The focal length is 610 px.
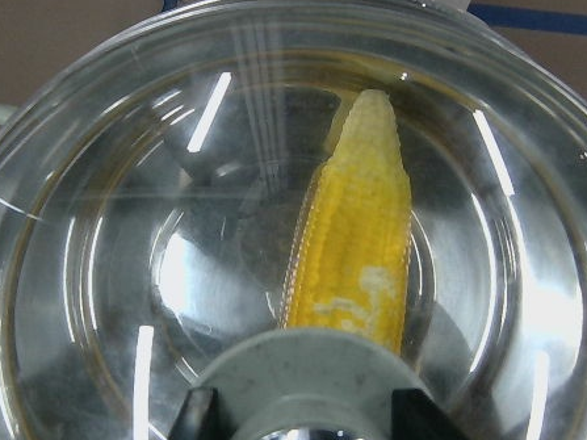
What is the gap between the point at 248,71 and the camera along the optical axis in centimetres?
21.9

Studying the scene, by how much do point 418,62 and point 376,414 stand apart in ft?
0.380

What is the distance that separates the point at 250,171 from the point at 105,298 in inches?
3.44

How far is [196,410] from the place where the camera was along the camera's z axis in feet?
0.463

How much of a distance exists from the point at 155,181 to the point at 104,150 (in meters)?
0.045

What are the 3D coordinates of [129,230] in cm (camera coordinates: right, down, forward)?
(-7.4, 0.5, 27.2)

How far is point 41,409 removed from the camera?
0.229 m

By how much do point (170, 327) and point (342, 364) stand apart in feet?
0.525

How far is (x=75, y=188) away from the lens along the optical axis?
8.85 inches

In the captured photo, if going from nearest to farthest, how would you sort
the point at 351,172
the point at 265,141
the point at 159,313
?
the point at 351,172 → the point at 265,141 → the point at 159,313

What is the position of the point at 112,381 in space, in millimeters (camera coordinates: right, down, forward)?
(-80, 72, 269)

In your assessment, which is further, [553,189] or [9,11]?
[9,11]

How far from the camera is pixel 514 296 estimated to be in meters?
0.262

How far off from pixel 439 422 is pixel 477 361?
151 mm

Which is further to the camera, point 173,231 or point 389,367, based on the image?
point 173,231

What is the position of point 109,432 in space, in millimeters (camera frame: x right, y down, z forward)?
(-77, 89, 256)

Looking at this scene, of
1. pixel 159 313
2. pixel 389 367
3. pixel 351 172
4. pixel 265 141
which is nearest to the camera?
pixel 389 367

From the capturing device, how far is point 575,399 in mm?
228

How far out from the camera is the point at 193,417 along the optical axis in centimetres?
13.8

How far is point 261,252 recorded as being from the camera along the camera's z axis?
30.1 cm

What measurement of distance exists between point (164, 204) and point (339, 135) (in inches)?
3.36

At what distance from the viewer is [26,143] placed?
190 millimetres

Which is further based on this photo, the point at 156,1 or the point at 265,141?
the point at 156,1
